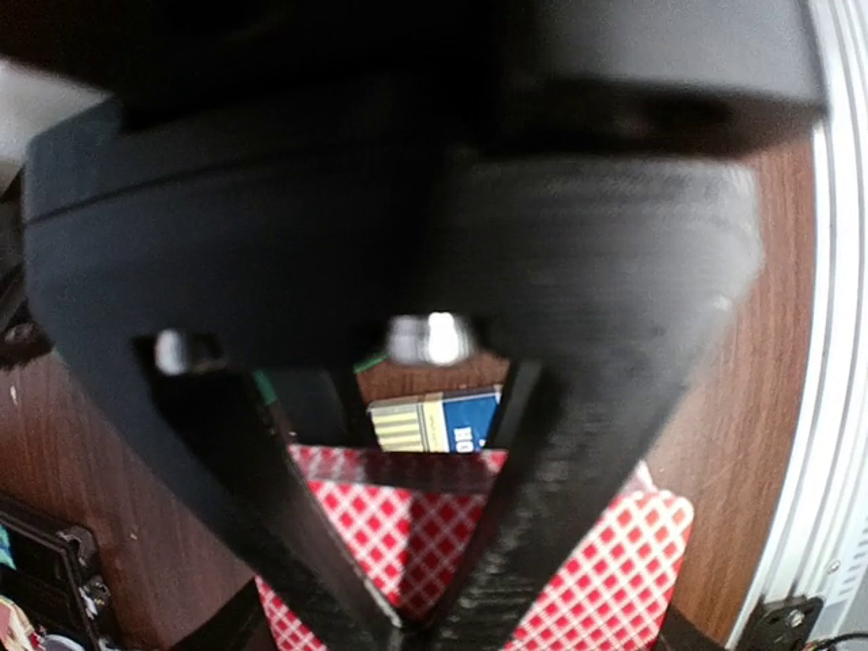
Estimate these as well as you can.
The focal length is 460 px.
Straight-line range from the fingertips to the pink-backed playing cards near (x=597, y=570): 1.7 inches.
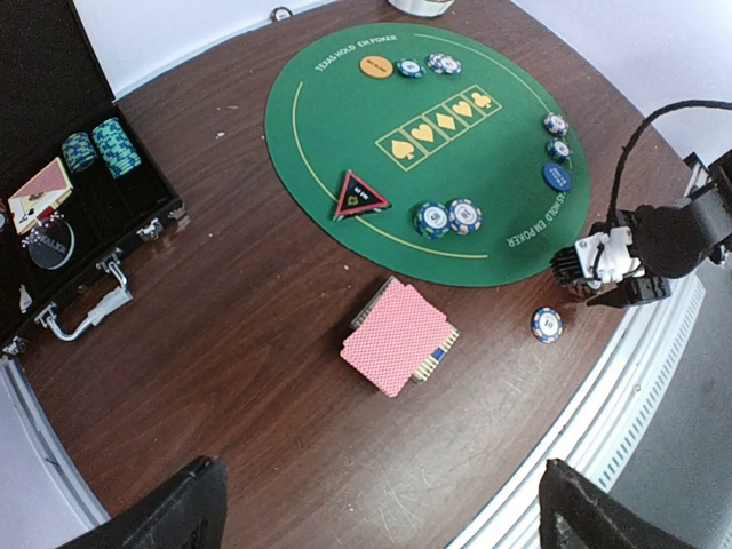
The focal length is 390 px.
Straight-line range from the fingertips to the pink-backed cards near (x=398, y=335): 10.3 inches.
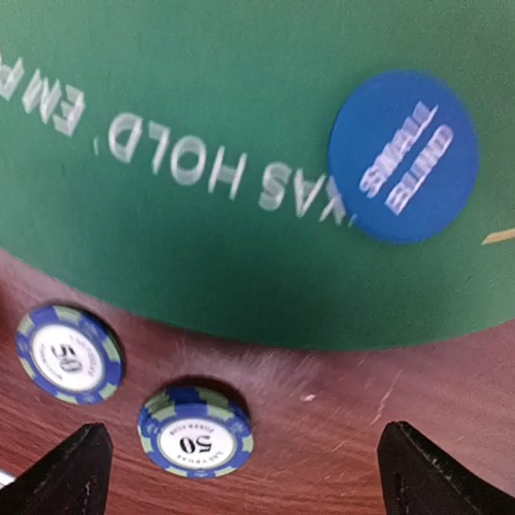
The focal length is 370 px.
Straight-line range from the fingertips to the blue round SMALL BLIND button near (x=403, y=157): 3.6 inches.
